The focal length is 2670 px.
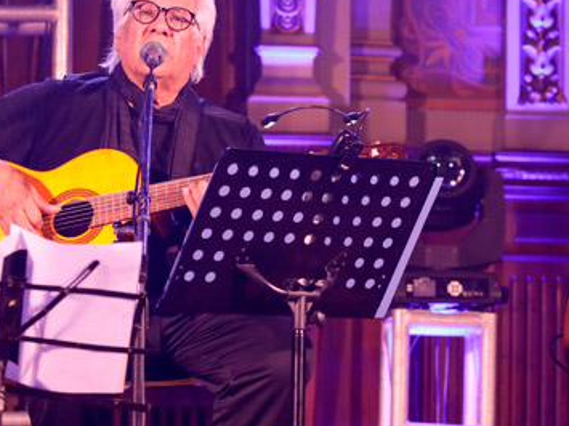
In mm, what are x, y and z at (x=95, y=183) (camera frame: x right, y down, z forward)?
(-455, -71, 6461)

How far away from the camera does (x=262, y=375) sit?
6060 millimetres

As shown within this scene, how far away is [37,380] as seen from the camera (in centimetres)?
512

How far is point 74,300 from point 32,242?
0.14 m

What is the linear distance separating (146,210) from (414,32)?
3.91 metres

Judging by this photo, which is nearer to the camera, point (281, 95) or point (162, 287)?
point (162, 287)

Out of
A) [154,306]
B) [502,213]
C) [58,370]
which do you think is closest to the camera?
[58,370]

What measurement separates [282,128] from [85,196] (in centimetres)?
222

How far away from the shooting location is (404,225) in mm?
5356

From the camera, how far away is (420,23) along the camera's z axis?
9.08 m

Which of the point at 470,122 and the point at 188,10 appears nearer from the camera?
the point at 188,10

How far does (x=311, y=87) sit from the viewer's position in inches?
338

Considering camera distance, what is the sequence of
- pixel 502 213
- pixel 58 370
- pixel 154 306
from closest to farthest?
1. pixel 58 370
2. pixel 154 306
3. pixel 502 213

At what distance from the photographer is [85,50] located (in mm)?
8459

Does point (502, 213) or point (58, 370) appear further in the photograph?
point (502, 213)

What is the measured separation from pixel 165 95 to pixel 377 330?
1970mm

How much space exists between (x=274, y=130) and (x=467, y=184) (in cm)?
106

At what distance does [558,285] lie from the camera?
28.6 ft

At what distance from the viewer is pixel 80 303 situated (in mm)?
5015

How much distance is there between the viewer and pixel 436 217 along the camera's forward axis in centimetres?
765

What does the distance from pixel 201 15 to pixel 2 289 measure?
2.10 metres

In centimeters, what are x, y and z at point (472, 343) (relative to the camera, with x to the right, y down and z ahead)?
(53, 37, 761)

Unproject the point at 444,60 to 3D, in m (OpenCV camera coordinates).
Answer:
(0.54, -0.52, 9.07)
